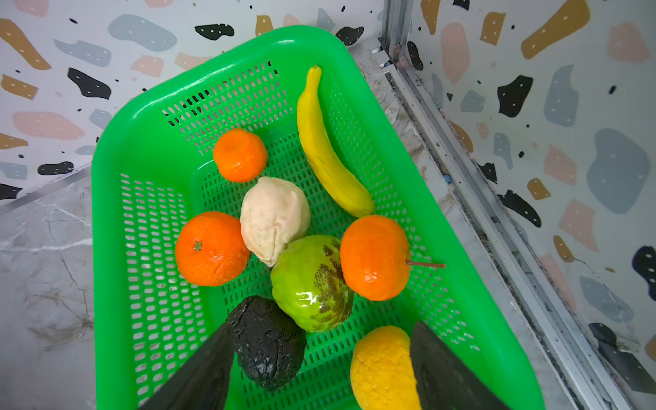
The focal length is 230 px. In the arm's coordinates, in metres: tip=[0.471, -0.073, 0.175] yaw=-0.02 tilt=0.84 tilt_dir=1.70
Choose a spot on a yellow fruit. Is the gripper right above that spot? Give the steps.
Yellow fruit: pixel (381, 366)
Where the gripper would land: (343, 316)
Error right in the image ≈ 0.029 m
Error up in the image ≈ -0.030 m
Image right, in the arm's axes = (cos(yaw), sin(yaw)) = (cos(-0.02), sin(-0.02)) = (1.000, -0.020)
Image up, in the arm's axes = (-sin(yaw), cos(yaw)) = (0.020, 1.000)
Move = error right × image right + error up × image up = 0.029 × (1.000, -0.020) + (-0.030) × (0.020, 1.000) = (0.028, -0.031) m
New position = tip + move = (0.471, -0.073) + (0.028, -0.031) = (0.499, -0.104) m
Length of the move = √(0.028² + (-0.031)²) = 0.042 m
Lined up (within 0.02 m)? 0.042 ≥ 0.02, so no
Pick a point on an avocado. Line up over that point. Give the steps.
Avocado: pixel (270, 341)
Where the gripper would land: (343, 316)
Error right in the image ≈ -0.059 m
Error up in the image ≈ -0.018 m
Image right, in the arm's axes = (cos(yaw), sin(yaw)) = (cos(-0.02), sin(-0.02)) = (1.000, -0.020)
Image up, in the arm's axes = (-sin(yaw), cos(yaw)) = (0.020, 1.000)
Move = error right × image right + error up × image up = -0.059 × (1.000, -0.020) + (-0.018) × (0.020, 1.000) = (-0.059, -0.017) m
New position = tip + move = (0.471, -0.073) + (-0.059, -0.017) = (0.412, -0.090) m
Length of the move = √((-0.059)² + (-0.017)²) = 0.061 m
Lined up already (within 0.02 m)? 0.061 ≥ 0.02, so no
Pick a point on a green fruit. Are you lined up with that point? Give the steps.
Green fruit: pixel (310, 284)
Where the gripper would land: (343, 316)
Error right in the image ≈ -0.021 m
Error up in the image ≈ 0.023 m
Image right, in the arm's axes = (cos(yaw), sin(yaw)) = (cos(-0.02), sin(-0.02)) = (1.000, -0.020)
Image up, in the arm's axes = (-sin(yaw), cos(yaw)) = (0.020, 1.000)
Move = error right × image right + error up × image up = -0.021 × (1.000, -0.020) + 0.023 × (0.020, 1.000) = (-0.021, 0.023) m
New position = tip + move = (0.471, -0.073) + (-0.021, 0.023) = (0.450, -0.050) m
Length of the move = √((-0.021)² + 0.023²) = 0.031 m
Lined up (within 0.02 m)? 0.031 ≥ 0.02, so no
